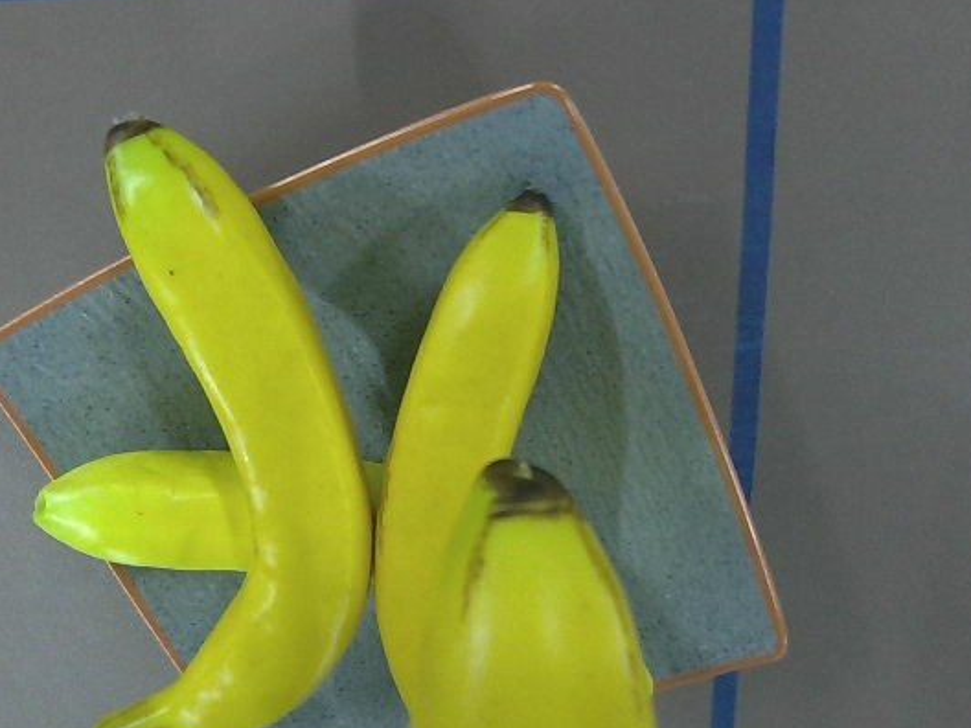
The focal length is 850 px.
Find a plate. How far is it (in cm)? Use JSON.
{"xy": [87, 372], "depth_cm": 28.4}
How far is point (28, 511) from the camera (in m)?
0.368
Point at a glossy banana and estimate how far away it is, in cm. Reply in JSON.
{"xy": [475, 370], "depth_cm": 24.3}
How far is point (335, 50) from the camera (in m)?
0.298
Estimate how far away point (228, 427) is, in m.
0.242
